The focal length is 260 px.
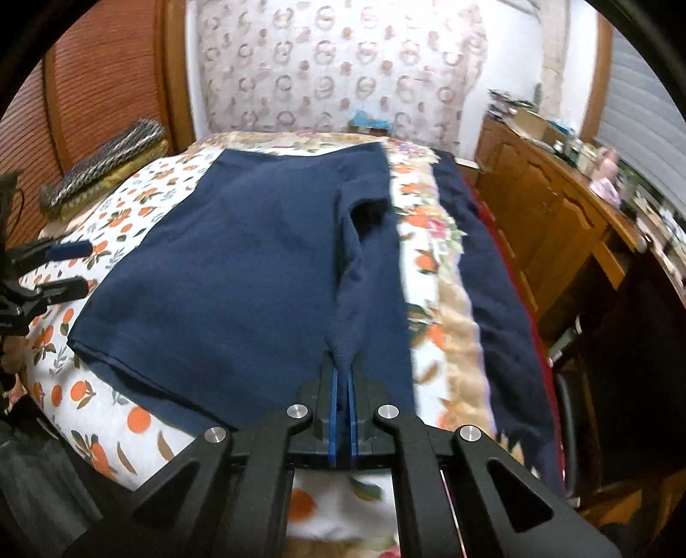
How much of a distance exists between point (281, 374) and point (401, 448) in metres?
0.101

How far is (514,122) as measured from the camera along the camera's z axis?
113.1cm

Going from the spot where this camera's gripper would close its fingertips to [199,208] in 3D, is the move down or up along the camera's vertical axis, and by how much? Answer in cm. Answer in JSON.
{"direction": "up", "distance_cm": 13.3}

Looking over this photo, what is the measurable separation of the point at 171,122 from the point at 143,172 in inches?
43.34

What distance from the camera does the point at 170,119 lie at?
40.38 inches

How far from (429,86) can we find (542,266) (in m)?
1.486

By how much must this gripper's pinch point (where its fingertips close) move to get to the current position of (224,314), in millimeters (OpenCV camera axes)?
(-80, -22, 39)

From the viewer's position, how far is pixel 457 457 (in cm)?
6.1

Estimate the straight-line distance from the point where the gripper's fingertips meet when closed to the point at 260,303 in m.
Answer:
0.080

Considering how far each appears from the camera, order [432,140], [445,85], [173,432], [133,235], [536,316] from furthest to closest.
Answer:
[432,140] > [445,85] > [536,316] > [133,235] > [173,432]

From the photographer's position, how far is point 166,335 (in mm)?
156

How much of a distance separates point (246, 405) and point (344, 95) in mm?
2151

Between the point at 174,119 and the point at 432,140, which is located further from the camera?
the point at 432,140

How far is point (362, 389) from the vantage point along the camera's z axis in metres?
0.090

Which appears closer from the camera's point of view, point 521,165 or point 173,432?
point 173,432

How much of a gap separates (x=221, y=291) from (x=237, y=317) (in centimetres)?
2.8

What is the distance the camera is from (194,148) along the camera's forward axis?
113.7 cm

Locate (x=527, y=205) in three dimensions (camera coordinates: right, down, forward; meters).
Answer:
(0.963, -0.455, 1.067)

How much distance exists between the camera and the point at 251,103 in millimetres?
1678

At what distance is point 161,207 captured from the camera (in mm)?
301

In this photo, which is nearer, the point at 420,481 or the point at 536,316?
the point at 420,481

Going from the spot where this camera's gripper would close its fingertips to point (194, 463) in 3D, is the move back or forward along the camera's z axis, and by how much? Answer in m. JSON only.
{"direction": "back", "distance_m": 0.077}

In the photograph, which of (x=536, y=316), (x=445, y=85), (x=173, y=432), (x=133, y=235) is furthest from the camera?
(x=445, y=85)

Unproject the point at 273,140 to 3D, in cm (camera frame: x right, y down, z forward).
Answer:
(-36.3, -82.7, 122.3)

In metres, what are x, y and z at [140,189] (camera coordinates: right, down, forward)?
(-0.366, -0.189, 0.353)

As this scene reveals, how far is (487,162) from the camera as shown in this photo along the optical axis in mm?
1539

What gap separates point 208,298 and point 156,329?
0.156ft
